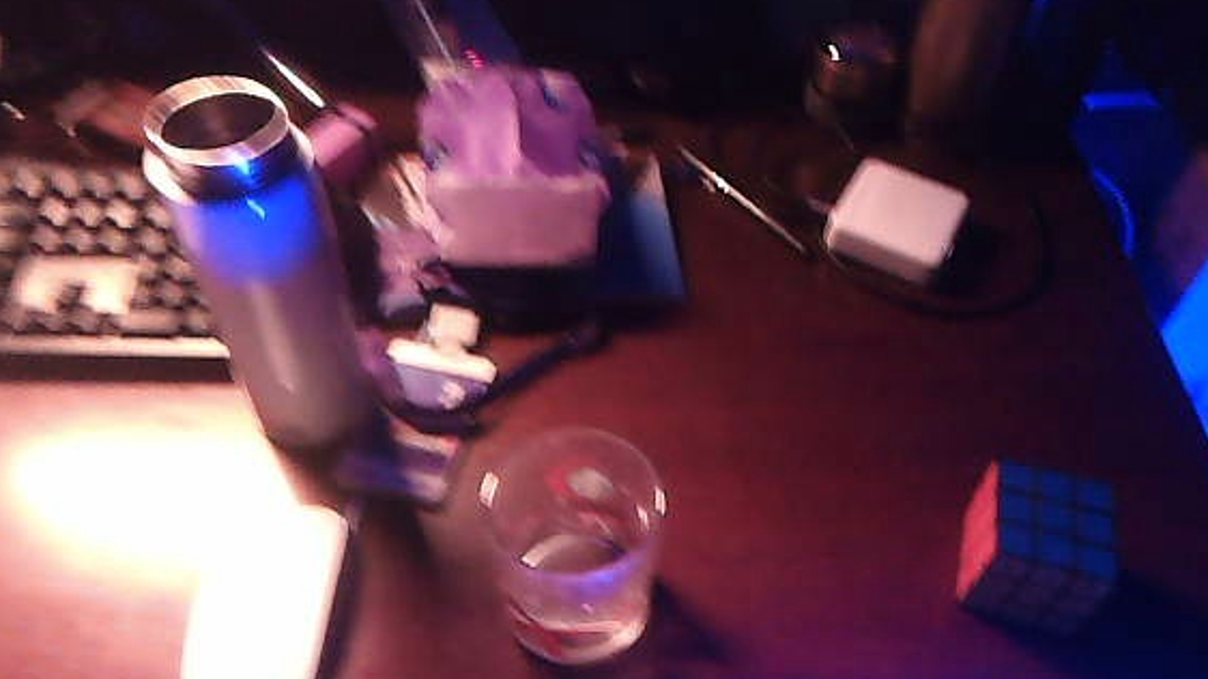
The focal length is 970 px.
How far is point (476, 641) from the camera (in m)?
0.48
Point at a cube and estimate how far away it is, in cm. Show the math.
Location: (1041, 566)
Edges: (1023, 623), (1057, 470)
Apparent size = sqrt((1057 - 1023)^2 + (623 - 470)^2) = 157 px
Real size: about 8.0 cm
Depth = focal length * real size / apparent size = 970 * 8.0 / 157 = 49.4 cm
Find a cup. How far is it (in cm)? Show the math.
Location: (572, 501)
Edges: (558, 431), (606, 656)
Apparent size = sqrt((606 - 558)^2 + (656 - 431)^2) = 230 px
Real size: about 11.4 cm
Depth = focal length * real size / apparent size = 970 * 11.4 / 230 = 48.1 cm
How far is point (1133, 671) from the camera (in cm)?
49.1
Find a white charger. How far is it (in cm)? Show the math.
Location: (893, 222)
Edges: (839, 200), (953, 243)
Apparent size = sqrt((953 - 839)^2 + (243 - 200)^2) = 122 px
Real size: about 8.2 cm
Depth = focal length * real size / apparent size = 970 * 8.2 / 122 = 65.2 cm
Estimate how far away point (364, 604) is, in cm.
49.1
